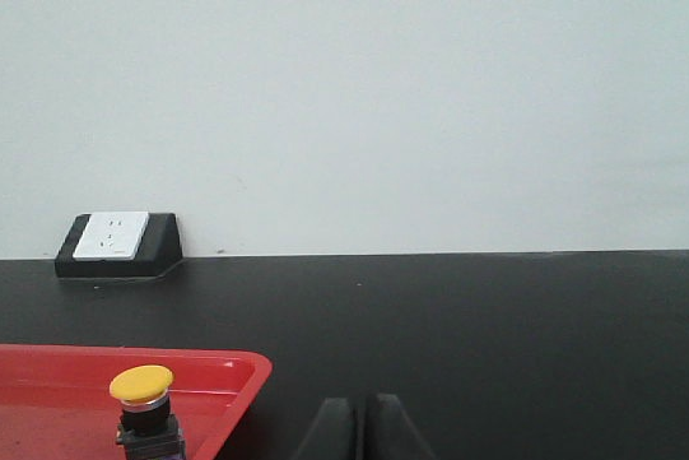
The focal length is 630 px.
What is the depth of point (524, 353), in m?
0.579
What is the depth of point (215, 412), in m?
0.510
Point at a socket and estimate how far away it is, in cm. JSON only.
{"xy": [115, 244], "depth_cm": 87.3}
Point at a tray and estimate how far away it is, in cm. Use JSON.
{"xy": [213, 435], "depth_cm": 42.2}
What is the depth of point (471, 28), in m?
0.780
